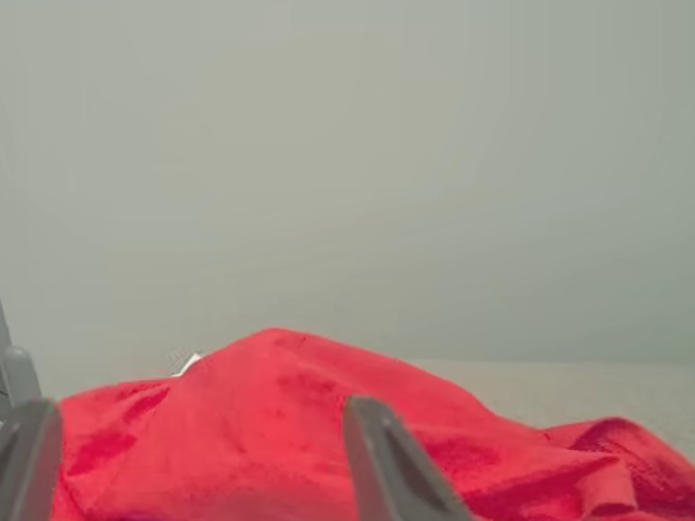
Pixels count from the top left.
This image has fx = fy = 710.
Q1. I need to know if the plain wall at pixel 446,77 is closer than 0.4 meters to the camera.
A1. no

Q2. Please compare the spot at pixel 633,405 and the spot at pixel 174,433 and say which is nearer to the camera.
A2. Comparing the spot at pixel 633,405 with the spot at pixel 174,433, the nearer to the camera is the spot at pixel 174,433.

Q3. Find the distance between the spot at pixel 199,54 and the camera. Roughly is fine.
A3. The camera is separated from the spot at pixel 199,54 by 0.68 meters.

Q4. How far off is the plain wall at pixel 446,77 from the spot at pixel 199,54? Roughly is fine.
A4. A string stretched from the spot at pixel 199,54 to the plain wall at pixel 446,77 would measure 0.22 meters.

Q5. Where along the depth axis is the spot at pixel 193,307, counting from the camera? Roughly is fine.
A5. From where the picture was taken, the spot at pixel 193,307 is about 0.77 meters away.

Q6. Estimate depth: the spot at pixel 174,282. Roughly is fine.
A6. In this image, the depth of the spot at pixel 174,282 is roughly 0.76 meters.

